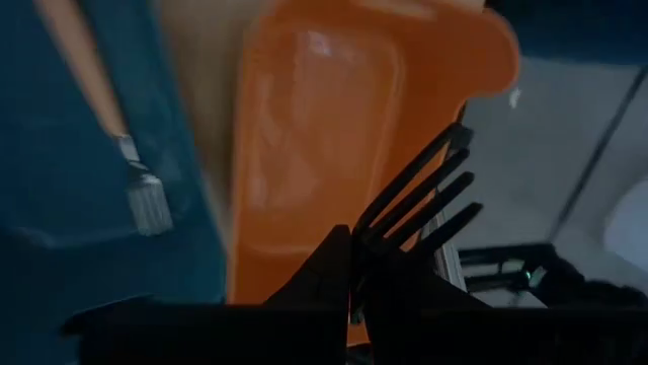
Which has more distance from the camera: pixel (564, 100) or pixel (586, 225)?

The farther one is pixel (586, 225).

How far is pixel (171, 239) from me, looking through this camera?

It's roughly 0.9 feet from the lens.

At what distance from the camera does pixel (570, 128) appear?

I'd estimate 5.6 feet.

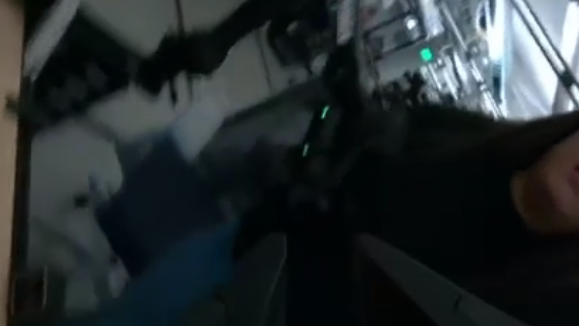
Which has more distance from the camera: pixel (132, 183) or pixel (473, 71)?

The farther one is pixel (473, 71).

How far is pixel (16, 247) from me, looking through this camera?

It's roughly 1.6 feet from the lens.

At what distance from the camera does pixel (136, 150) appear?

I'd estimate 4.6 feet.

